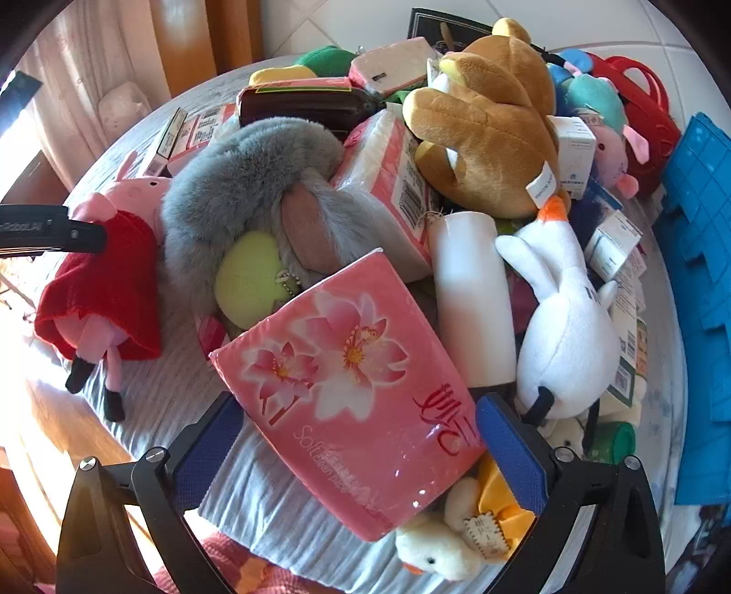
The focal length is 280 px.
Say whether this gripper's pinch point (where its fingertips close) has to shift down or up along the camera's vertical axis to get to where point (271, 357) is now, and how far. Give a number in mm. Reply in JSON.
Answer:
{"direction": "up", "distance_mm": 19}

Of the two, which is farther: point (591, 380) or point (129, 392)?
point (129, 392)

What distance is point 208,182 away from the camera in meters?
0.134

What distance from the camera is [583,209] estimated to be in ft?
0.566

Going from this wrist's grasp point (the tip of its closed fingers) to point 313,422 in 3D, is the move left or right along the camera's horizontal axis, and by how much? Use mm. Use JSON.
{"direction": "left", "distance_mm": 21}

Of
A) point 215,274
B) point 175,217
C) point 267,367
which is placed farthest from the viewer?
point 215,274

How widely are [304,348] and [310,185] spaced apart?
0.336 feet

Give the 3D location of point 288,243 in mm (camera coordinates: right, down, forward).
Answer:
(-42, -40, 159)

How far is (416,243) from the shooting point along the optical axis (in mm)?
176

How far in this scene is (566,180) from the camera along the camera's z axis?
166 mm

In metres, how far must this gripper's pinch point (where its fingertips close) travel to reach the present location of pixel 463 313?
0.074

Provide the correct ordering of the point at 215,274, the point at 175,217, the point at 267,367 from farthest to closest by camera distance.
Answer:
the point at 215,274, the point at 175,217, the point at 267,367

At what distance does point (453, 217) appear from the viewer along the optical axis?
0.567ft

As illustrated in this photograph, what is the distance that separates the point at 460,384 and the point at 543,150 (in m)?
0.153

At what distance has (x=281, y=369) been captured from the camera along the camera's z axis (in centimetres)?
10.7

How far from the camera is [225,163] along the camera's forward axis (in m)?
0.137

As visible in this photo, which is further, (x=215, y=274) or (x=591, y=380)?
(x=215, y=274)

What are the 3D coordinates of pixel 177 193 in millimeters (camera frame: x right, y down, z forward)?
(-111, -72, 133)

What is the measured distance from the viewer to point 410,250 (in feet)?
0.575

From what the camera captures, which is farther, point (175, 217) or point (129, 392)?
point (129, 392)

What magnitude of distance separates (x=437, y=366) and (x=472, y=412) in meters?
0.034

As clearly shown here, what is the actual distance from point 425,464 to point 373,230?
13.2cm

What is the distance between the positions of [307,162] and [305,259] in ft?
0.226

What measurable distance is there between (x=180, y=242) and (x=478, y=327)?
183 mm

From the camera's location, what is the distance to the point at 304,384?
0.109m

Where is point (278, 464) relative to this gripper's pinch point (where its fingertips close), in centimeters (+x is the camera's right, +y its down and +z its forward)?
(-5.6, 6.5, 3.3)

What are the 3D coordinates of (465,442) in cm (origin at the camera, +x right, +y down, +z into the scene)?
(5.4, 6.7, 12.7)
